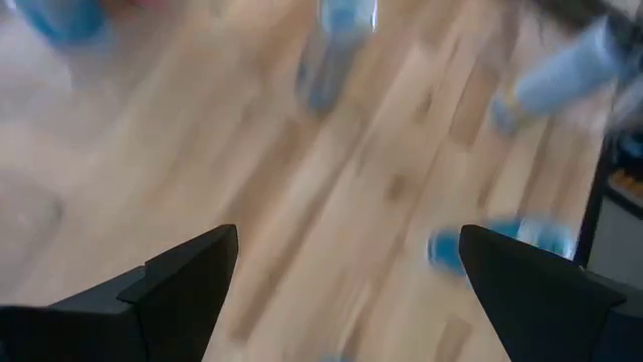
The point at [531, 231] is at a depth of 10.4 inches.
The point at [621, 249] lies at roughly 18.3 inches from the camera.
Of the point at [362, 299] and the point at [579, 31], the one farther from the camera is the point at [579, 31].
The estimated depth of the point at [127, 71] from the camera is 13.6 inches.
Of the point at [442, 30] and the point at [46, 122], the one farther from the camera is the point at [442, 30].
